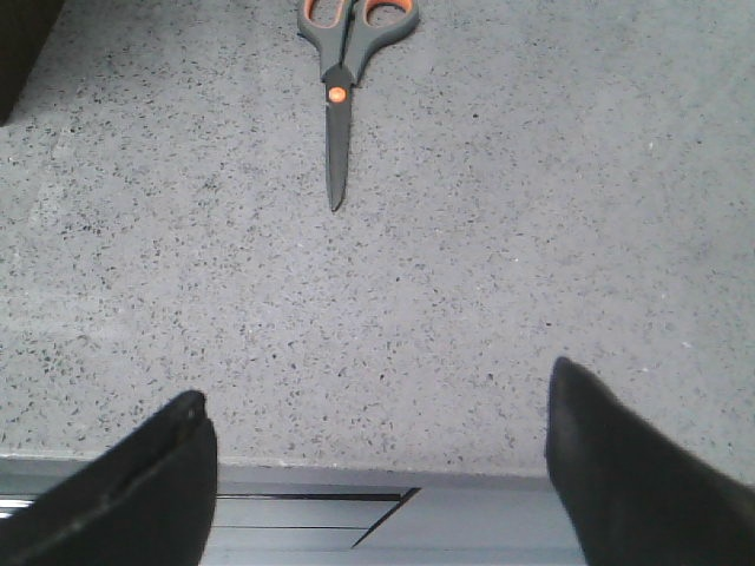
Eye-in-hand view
> What is the lateral distance, with direction, from the gripper tips to the scissors, in centimeters?
2.3 centimetres left
> Tell me the distance between the camera and the scissors. Give it in centimeters.
38.0 centimetres
> How much higher or lower than the tool line is the scissors, as seen by the wrist camera, in centimeters?
7.6 centimetres up
